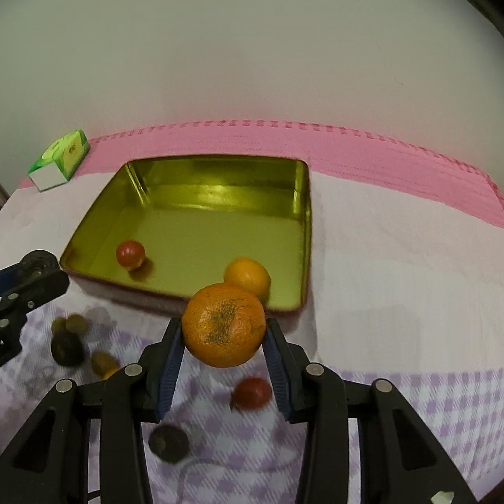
Is the orange fruit at (223, 320)'s width under 7 cm?
=> yes
What's the distance to the dark wrinkled round fruit at (169, 443) from the camera position?
=> 13.4 cm.
How far from the dark wrinkled round fruit at (169, 443) is the red fruit at (130, 252)?
=> That's roughly 17.9 cm.
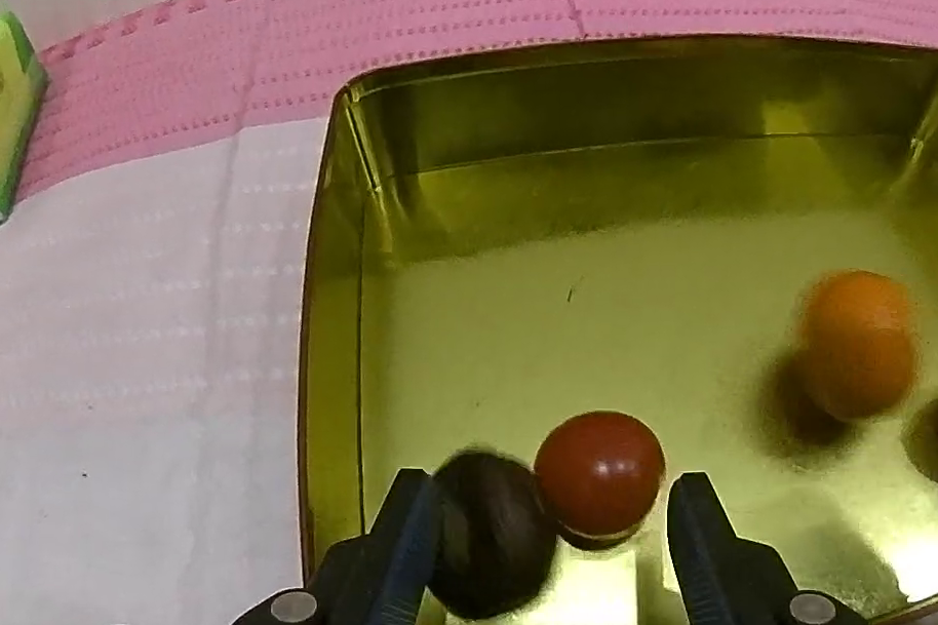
Is the red tomato at (599, 468)'s width under 1 cm?
=> no
What's the distance to the red tomato at (599, 468) from the camera position?
=> 13.9 cm.
How far from the small orange at (856, 356) is the red tomato at (599, 468)?
=> That's roughly 6.9 cm.
